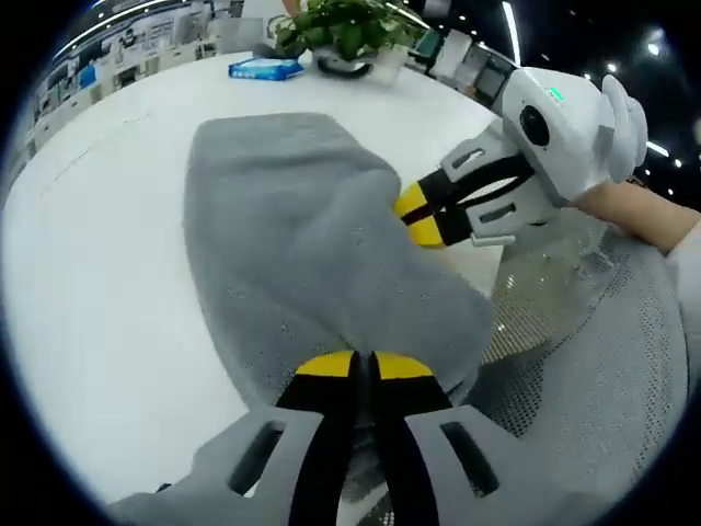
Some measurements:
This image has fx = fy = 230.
(1) With the point at <255, 396> as zero, what's the depth of the point at <484, 343>? (Unit: mm) Digits only.
Solution: 35
(2) So how far away from us is the point at <371, 143> in this picture? (Unit: mm) Digits only.
Solution: 289
(3) Where along the depth axis is the point at <462, 374>, counting from the camera? (Unit: mm) Digits only.
Solution: 116
(4) how far away is the point at <248, 178> from the camera in this shot
(Unit: mm) Digits only.
Solution: 156
(5) So how far away from us is the point at <263, 96> in this picture? (Unit: mm) Digits only.
Solution: 315
